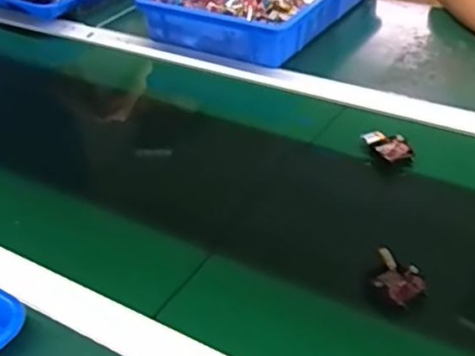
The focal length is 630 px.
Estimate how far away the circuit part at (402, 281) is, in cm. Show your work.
Opposite edges: (377, 252), (425, 283)
True size ≈ 4.8 cm
Size in the image = sqrt((425 - 377)^2 + (283 - 252)^2) = 57 px
Distance = focal length * true size / size in the image = 630 * 4.8 / 57 = 53.1 cm
